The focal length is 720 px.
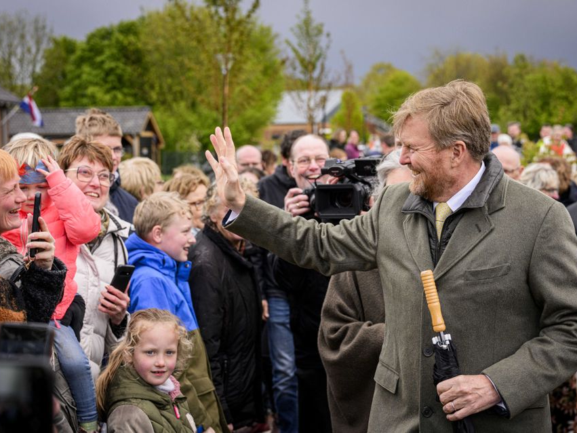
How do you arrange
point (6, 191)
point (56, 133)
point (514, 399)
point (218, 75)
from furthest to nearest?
point (56, 133)
point (218, 75)
point (6, 191)
point (514, 399)

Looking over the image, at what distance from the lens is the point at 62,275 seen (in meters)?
3.07

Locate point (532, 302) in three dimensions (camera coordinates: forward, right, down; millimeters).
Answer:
(2856, 975, 342)

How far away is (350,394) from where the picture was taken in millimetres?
4162

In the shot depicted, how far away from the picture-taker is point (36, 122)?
27.6 meters

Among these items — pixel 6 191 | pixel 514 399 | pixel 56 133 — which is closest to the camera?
pixel 514 399

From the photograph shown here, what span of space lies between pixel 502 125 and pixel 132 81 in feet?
109

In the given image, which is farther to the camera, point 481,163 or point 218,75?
point 218,75

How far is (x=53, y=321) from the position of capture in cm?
344

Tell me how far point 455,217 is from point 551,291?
48cm

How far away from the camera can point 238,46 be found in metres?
23.0

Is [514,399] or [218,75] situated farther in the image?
[218,75]

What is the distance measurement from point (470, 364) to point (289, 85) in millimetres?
37379

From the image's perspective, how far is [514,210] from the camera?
2898 millimetres

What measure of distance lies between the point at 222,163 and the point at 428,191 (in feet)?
2.87

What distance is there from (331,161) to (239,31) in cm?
1933

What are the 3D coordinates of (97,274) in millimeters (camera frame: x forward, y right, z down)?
(4268, -1137, 345)

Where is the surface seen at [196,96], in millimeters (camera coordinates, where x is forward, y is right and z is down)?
(24657, -3171, -4116)

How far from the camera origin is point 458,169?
2992 millimetres

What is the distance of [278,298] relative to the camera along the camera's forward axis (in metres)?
6.09

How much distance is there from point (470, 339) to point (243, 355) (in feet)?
8.49

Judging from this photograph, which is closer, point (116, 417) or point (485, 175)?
point (485, 175)

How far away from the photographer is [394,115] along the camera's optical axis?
3.16 metres
